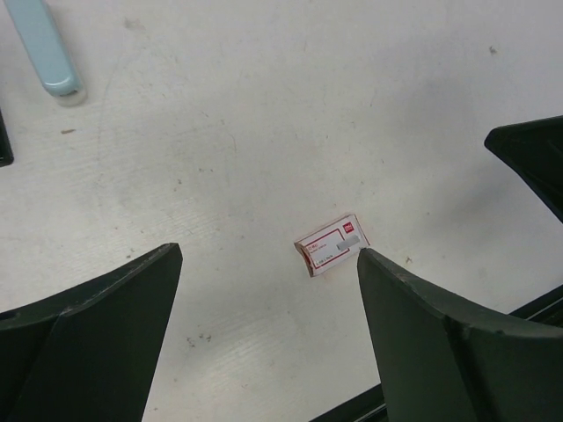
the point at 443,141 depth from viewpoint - 42 cm
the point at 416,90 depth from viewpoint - 42 cm
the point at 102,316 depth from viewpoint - 9 cm
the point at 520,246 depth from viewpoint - 42 cm
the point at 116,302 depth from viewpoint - 9 cm
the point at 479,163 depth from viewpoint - 42 cm
